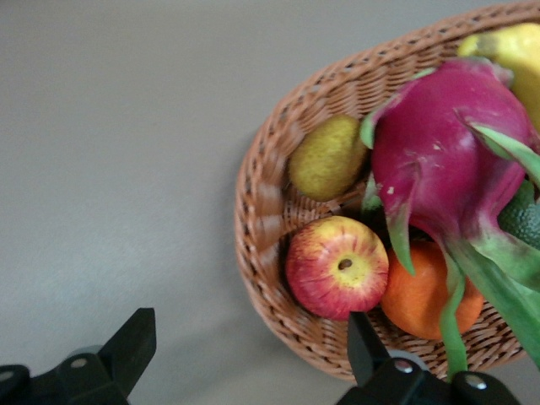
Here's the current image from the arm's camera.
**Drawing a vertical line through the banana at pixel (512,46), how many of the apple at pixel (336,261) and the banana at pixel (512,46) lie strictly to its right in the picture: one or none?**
none

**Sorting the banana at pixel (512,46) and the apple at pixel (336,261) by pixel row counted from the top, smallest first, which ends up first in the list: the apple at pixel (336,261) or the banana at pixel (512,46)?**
the banana

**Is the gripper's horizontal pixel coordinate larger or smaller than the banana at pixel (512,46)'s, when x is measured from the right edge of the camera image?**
larger

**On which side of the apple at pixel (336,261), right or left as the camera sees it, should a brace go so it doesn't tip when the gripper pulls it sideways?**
left

